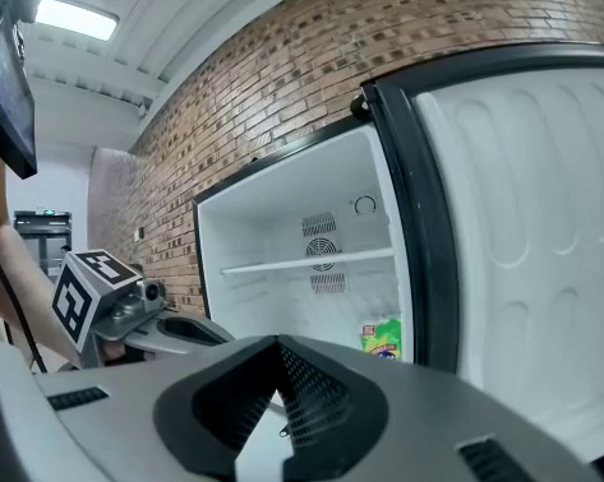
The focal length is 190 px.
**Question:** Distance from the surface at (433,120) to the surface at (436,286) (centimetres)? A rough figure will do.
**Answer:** About 14 cm.

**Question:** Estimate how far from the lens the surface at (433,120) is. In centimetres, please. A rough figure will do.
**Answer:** Somewhere near 14 cm.

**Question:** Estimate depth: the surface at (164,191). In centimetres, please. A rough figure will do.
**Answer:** Close to 110 cm.

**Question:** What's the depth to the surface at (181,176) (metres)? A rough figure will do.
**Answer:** The surface at (181,176) sits about 0.99 m away.

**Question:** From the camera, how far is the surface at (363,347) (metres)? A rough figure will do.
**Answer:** 0.40 m.

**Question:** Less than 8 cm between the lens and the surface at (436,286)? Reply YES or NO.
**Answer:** NO.

